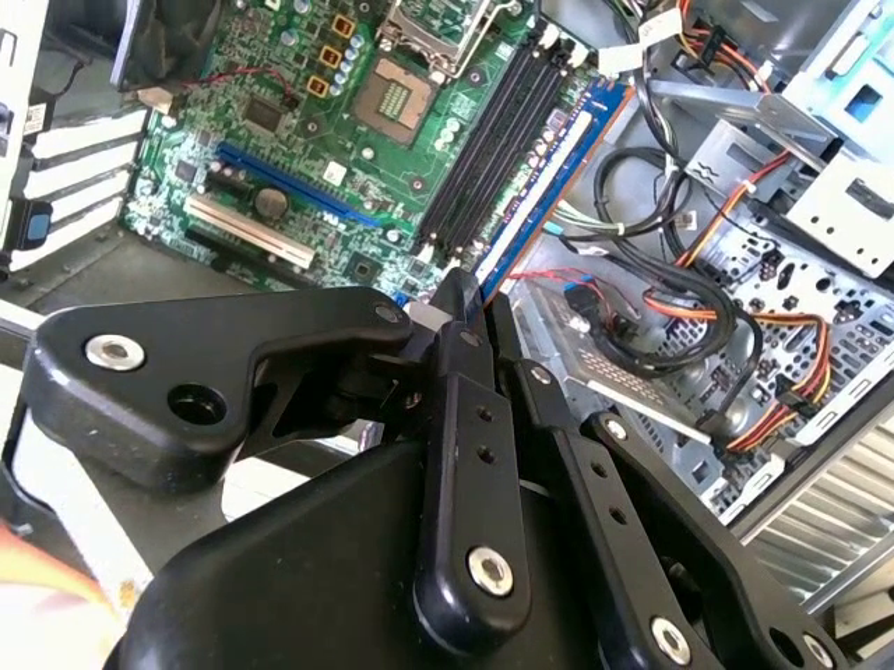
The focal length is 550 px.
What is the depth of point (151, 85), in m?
0.236
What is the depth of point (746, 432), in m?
0.311
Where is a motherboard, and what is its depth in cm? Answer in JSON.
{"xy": [337, 154], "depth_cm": 35.5}
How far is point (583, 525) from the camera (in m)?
0.082
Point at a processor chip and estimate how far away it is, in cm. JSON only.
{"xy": [393, 103], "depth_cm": 34.3}
